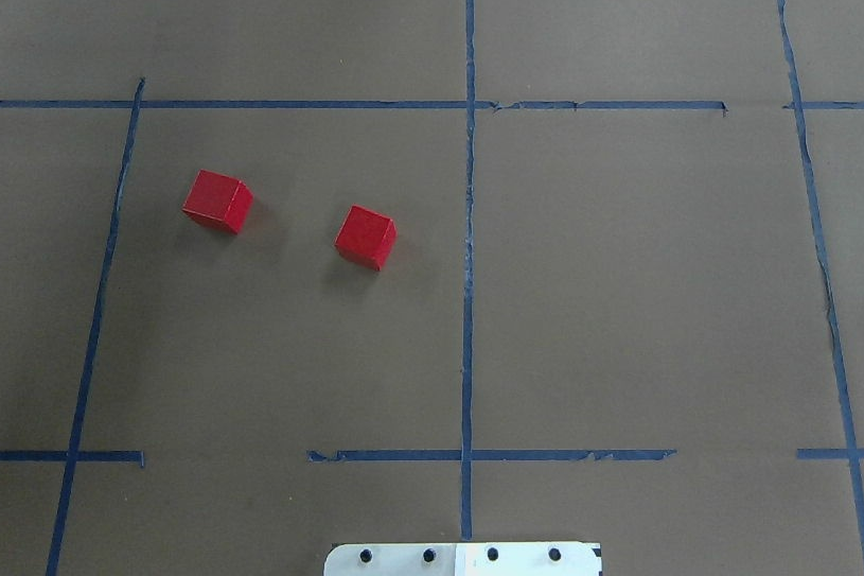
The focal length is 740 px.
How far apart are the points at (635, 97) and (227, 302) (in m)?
0.530
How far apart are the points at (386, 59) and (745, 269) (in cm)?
49.2
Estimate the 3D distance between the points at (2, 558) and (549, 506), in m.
0.532
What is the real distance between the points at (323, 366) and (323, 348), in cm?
1.9
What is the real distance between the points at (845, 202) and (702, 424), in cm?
31.2
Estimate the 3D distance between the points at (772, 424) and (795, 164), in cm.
29.9
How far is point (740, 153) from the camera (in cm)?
88.4
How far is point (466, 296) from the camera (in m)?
0.816
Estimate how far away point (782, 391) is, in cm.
78.5
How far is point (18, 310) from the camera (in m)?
0.803
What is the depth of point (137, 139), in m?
0.878
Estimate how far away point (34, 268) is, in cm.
82.2
